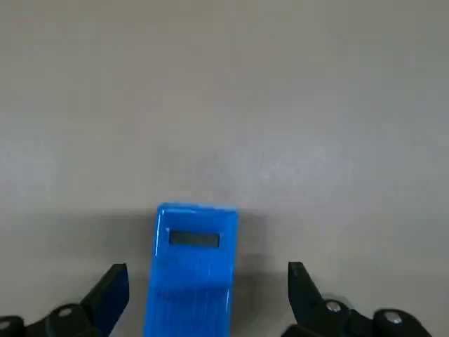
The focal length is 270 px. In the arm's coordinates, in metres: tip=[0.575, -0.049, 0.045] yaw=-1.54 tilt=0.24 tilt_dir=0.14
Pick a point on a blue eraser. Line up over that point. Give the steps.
Blue eraser: at (193, 263)
Spot straight below the gripper: (211, 263)
Offset right in the image ≈ -0.011 m
Offset up in the image ≈ -0.001 m
Image right, in the arm's axes = (cos(yaw), sin(yaw)) = (cos(-1.54), sin(-1.54)) = (0.031, -1.000)
Image up, in the arm's axes = (-sin(yaw), cos(yaw)) = (1.000, 0.031)
Move = offset right × image right + offset up × image up = -0.011 × (0.031, -1.000) + (-0.001) × (1.000, 0.031) = (-0.001, 0.011) m
Goal = tip + move = (0.575, -0.049) + (-0.001, 0.011) = (0.574, -0.038) m
Length of the move = √((-0.001)² + 0.011²) = 0.011 m
Lined up already (within 0.02 m)? 0.011 < 0.02, so yes
